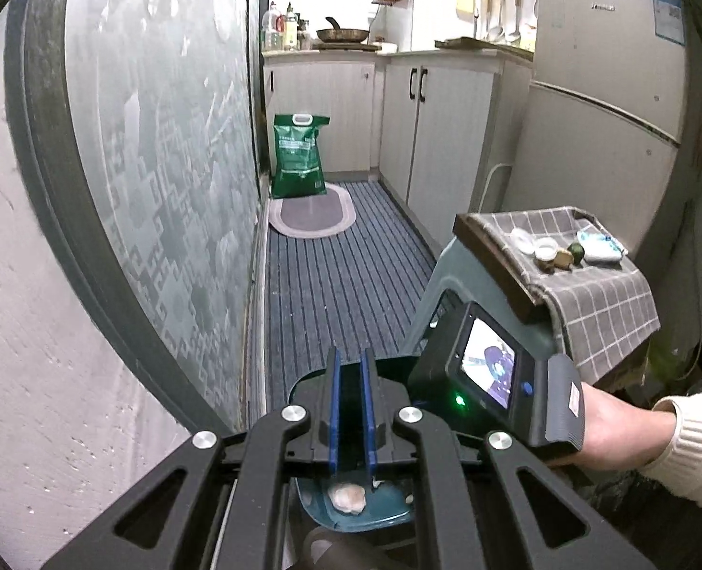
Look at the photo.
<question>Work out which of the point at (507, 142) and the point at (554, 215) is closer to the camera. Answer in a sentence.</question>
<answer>It's the point at (554, 215).</answer>
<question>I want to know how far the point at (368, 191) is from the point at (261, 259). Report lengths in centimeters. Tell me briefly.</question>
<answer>Just about 79.7 centimetres.</answer>
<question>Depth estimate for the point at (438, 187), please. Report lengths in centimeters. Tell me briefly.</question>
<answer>92.7 centimetres from the camera.</answer>
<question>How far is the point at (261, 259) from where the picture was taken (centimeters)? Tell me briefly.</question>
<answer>Estimated at 90.2 centimetres.</answer>
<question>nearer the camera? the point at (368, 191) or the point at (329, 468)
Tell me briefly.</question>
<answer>Closer: the point at (329, 468)</answer>
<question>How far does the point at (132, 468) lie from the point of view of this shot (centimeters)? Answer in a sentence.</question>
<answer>It's roughly 8.8 centimetres from the lens.</answer>
